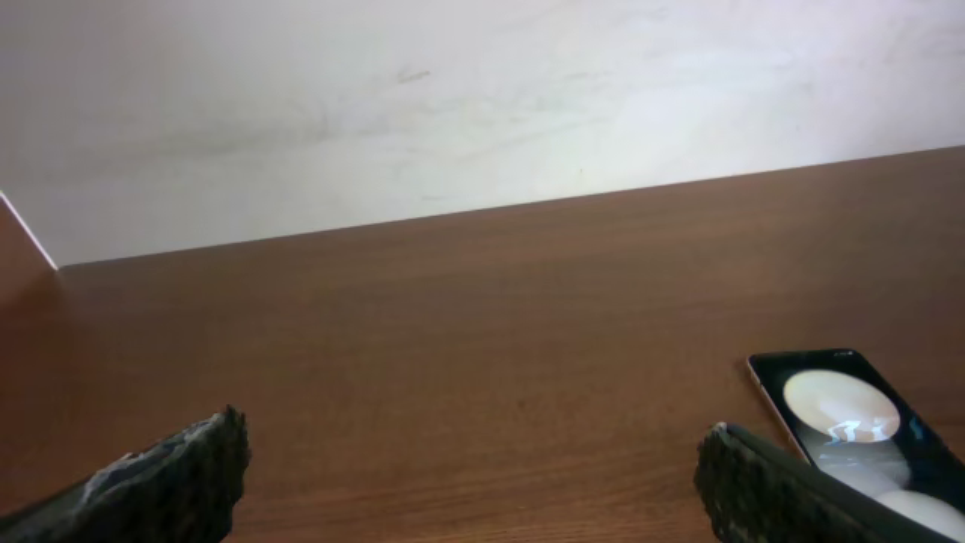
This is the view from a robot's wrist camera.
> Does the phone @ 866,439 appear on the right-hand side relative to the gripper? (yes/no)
yes
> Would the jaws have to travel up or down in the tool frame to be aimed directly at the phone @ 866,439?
down
